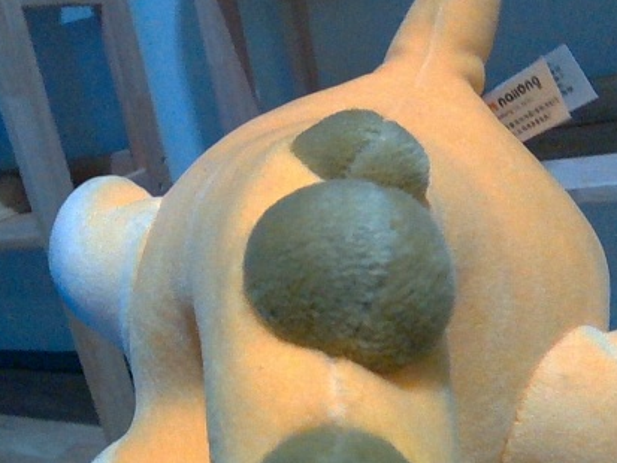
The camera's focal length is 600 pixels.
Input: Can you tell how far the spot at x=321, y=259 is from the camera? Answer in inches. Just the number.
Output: 2.4
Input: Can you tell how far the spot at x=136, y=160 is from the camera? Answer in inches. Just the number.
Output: 33.6
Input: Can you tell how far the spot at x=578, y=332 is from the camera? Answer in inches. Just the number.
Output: 5.4
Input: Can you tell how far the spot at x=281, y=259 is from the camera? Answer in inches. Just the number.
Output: 2.5
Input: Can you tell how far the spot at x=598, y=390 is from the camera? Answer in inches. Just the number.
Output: 5.0
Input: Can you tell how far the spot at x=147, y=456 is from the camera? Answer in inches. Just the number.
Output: 4.6
